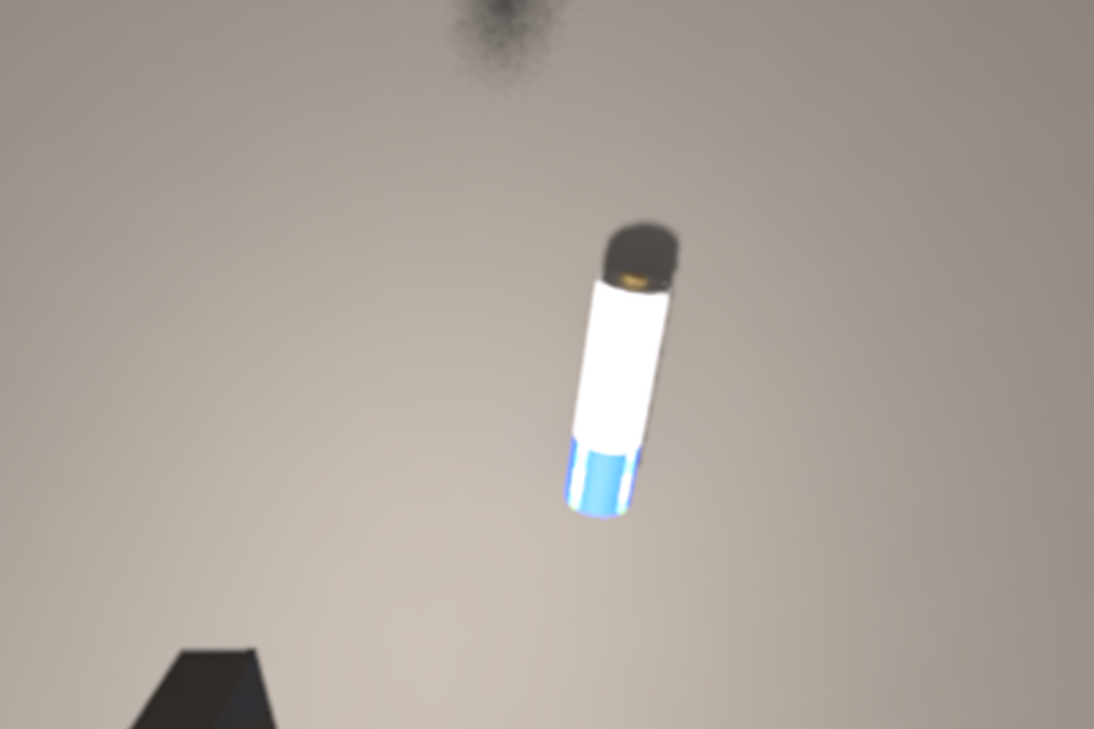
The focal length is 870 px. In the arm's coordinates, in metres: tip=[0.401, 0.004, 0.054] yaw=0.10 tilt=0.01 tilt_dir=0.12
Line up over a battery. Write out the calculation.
Battery: pixel (616, 388)
Where the gripper would land: (670, 369)
Offset right in the picture: about -0.012 m
Offset up in the picture: about 0.002 m
Picture right, in the arm's axes = (cos(yaw), sin(yaw)) = (cos(0.10), sin(0.10)) = (0.995, 0.100)
Picture up, in the arm's axes = (-sin(yaw), cos(yaw)) = (-0.100, 0.995)
Move = offset right * picture right + offset up * picture up = -0.012 * (0.995, 0.100) + 0.002 * (-0.100, 0.995) = (-0.012, 0.001) m
Target = tip + move = (0.401, 0.004) + (-0.012, 0.001) = (0.389, 0.005) m
Length of the move = sqrt((-0.012)^2 + 0.001^2) = 0.012 m
Lined up before the move (within 0.02 m)? 0.012 < 0.02, so yes
